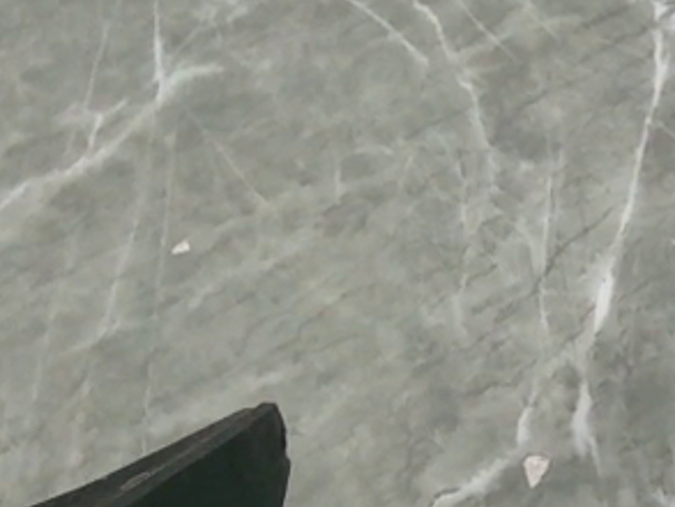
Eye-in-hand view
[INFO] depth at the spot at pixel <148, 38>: 0.395 m
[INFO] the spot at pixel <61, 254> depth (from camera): 0.340 m
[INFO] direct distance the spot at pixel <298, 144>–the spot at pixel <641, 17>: 0.127 m
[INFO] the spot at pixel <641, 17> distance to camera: 0.345 m
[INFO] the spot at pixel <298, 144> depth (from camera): 0.346 m
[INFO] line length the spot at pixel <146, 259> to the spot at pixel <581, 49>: 0.158 m
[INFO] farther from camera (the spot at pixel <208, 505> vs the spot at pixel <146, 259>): the spot at pixel <146, 259>
